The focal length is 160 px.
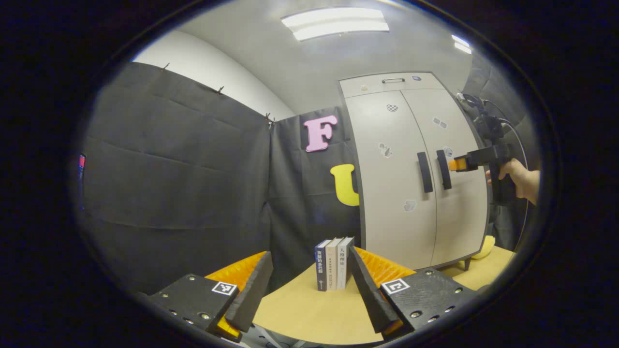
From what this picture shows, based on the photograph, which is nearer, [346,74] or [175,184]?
[175,184]

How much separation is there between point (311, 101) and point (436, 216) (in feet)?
9.611

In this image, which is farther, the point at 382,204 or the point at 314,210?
the point at 314,210

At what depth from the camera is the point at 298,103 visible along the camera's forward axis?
2.710 m

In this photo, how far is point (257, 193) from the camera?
110.4 centimetres

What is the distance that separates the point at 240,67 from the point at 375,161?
2163 millimetres

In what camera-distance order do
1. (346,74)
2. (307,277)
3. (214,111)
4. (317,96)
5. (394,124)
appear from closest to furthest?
1. (394,124)
2. (307,277)
3. (214,111)
4. (346,74)
5. (317,96)

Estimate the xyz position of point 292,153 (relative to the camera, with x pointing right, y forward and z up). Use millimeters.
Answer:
(-129, 1254, 211)

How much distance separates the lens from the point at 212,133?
80.5cm

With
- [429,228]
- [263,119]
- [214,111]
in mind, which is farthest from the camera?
[263,119]

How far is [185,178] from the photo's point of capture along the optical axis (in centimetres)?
61.3

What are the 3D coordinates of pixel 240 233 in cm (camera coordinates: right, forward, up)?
(-44.0, 86.6, -41.5)

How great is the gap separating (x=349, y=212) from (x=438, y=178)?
0.697 m

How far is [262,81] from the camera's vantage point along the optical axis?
6.461ft

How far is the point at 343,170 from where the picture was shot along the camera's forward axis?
3.501 feet

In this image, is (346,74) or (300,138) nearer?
(300,138)

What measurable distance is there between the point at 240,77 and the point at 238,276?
2.188 metres

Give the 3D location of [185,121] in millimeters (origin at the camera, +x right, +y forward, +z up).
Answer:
(-693, 616, 353)

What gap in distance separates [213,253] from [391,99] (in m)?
1.231

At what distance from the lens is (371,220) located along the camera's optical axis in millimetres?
481

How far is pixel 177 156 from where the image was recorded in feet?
1.883

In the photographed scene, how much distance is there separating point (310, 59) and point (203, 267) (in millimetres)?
2719

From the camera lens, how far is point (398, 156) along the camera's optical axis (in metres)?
0.466
